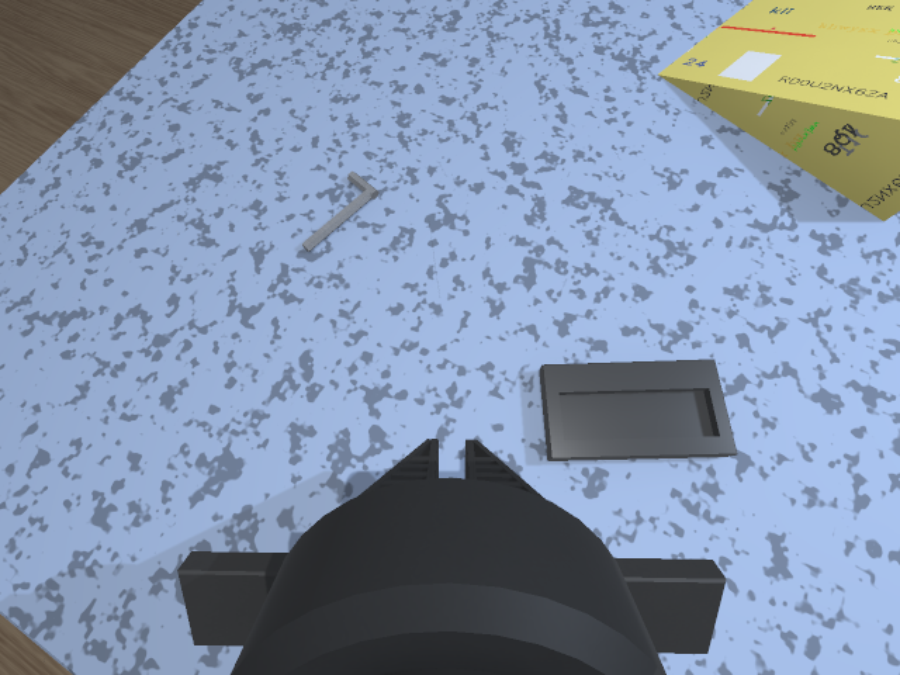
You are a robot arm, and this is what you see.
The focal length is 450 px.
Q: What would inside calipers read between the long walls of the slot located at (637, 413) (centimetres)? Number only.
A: 2
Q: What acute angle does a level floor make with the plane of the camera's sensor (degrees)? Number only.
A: 21
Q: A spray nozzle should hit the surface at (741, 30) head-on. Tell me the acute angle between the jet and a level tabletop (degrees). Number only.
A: 69
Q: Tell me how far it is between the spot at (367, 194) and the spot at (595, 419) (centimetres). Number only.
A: 15
